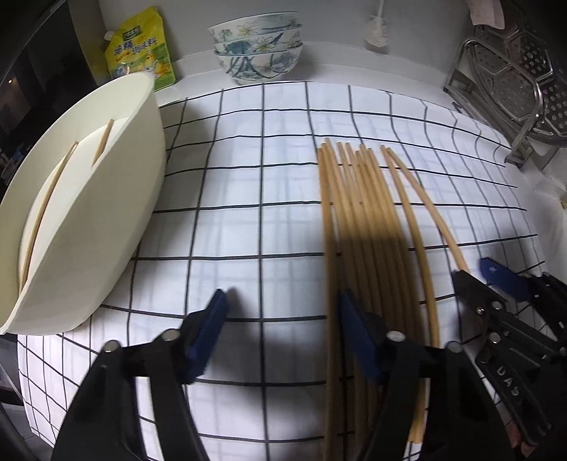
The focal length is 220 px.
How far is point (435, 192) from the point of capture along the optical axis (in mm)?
161

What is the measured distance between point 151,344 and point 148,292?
71mm

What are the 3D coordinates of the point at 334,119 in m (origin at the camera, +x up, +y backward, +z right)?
(0.123, -0.198, 0.053)

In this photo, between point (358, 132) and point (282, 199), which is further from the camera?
point (358, 132)

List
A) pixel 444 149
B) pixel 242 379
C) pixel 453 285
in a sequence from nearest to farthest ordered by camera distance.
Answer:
pixel 242 379 < pixel 453 285 < pixel 444 149

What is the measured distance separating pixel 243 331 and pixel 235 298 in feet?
0.067

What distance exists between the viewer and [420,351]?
0.063m

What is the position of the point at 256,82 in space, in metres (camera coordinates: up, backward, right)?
(0.201, -0.228, -0.035)

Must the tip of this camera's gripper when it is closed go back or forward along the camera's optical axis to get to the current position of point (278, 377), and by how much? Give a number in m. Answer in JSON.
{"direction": "back", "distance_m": 0.025}

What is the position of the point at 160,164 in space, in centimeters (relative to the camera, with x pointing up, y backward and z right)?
(5.7, -14.3, -9.6)

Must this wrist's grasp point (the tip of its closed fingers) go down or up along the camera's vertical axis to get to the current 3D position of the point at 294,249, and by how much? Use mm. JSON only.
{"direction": "up", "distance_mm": 28}

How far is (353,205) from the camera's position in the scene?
0.151 metres

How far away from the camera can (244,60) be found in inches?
7.35

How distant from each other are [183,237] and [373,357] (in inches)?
5.37

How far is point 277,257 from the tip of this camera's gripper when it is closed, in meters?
0.023

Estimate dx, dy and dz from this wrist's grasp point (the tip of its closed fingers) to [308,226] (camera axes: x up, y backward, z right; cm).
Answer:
(4.2, -1.5, 1.7)

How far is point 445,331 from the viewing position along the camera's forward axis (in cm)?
11.0

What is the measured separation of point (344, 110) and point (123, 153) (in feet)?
0.687

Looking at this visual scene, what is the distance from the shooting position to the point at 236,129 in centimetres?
19.0

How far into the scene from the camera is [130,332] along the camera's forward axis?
0.368 ft

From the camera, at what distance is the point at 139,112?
0.301ft

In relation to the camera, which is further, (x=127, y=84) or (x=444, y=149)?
(x=444, y=149)

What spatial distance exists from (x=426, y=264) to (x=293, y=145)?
0.479ft

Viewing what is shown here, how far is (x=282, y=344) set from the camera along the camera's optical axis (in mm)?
114

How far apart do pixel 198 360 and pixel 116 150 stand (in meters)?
0.107

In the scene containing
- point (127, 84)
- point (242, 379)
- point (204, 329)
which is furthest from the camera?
point (127, 84)

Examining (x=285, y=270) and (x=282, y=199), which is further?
(x=282, y=199)
